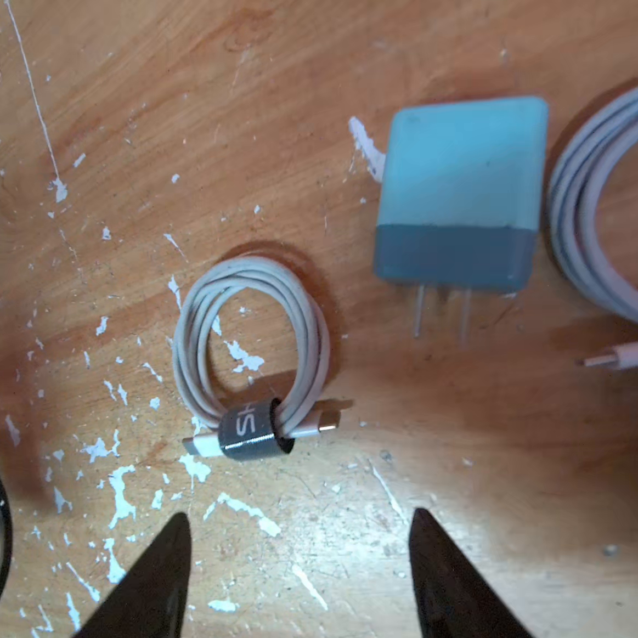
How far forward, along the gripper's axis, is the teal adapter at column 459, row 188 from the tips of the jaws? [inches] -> 1.7 in
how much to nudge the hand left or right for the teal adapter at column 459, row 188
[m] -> right 0.042 m
